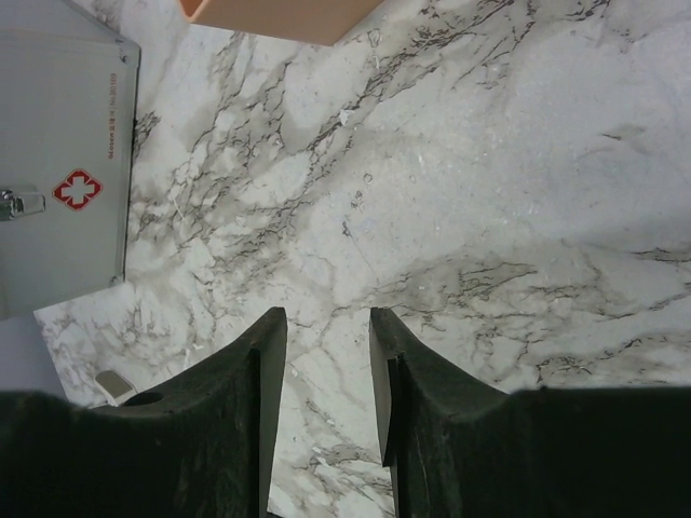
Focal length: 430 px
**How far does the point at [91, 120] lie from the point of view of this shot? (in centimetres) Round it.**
34 centimetres

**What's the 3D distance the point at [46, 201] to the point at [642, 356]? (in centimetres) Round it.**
42 centimetres

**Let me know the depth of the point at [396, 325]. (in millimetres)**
121 millimetres

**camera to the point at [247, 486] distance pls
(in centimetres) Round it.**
8 centimetres

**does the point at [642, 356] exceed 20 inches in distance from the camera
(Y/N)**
N

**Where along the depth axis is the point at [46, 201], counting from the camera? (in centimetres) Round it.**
34 centimetres

